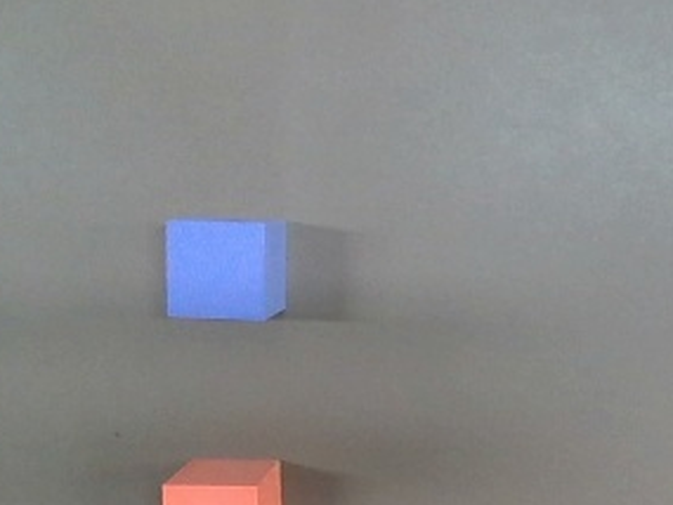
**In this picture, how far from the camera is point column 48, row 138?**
25.9 inches

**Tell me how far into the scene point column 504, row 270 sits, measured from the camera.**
23.8 inches

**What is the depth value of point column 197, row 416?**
25.8 inches

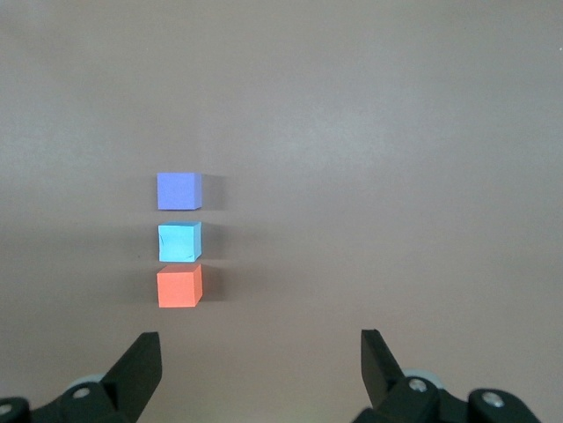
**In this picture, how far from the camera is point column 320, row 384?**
26.1 inches

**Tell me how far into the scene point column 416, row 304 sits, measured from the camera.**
25.4 inches

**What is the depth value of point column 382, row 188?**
24.4 inches

